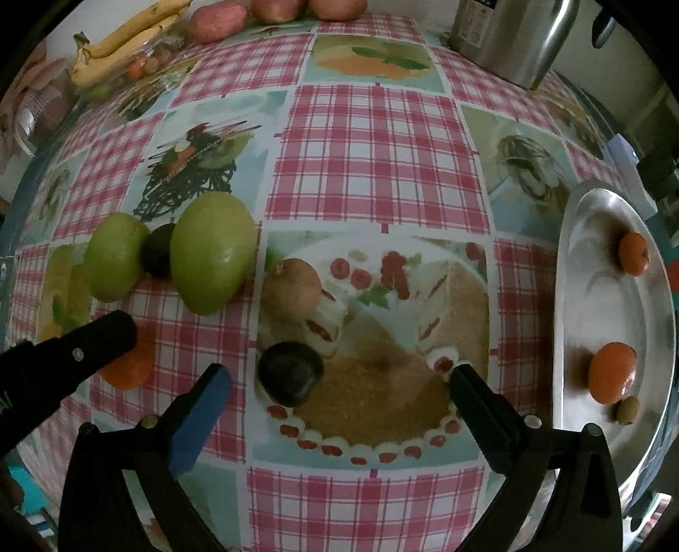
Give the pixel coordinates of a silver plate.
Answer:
(594,306)

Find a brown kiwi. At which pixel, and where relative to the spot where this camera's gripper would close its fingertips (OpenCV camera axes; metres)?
[291, 289], offset (-0.019, -0.038, -0.030)

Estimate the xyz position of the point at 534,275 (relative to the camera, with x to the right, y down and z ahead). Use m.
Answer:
(0.115, -0.010, 0.121)

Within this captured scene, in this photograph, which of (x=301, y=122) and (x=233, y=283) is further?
(x=301, y=122)

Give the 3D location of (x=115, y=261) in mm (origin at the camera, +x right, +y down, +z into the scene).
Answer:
(-113, -15, 96)

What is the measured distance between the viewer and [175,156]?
0.143 metres

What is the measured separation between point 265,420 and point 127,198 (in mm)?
180

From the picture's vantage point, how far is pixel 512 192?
0.133 m

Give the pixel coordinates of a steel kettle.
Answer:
(515, 36)

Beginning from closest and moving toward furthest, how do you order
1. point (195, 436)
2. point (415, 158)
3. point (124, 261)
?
point (195, 436) → point (124, 261) → point (415, 158)

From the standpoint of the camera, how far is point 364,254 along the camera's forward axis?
0.124 m

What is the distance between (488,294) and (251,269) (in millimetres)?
121

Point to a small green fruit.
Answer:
(627, 409)

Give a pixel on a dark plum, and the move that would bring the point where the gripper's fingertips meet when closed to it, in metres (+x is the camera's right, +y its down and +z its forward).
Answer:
(291, 373), offset (-0.019, -0.005, -0.033)

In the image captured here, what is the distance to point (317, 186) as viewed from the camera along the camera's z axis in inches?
5.22

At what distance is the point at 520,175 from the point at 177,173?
0.777 ft

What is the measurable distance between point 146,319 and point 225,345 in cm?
5.5

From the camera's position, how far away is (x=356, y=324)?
0.118 meters

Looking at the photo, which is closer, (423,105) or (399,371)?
(399,371)

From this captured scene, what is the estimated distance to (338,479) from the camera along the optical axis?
0.101m

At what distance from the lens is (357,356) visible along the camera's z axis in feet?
0.377

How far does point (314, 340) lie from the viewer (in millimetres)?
117
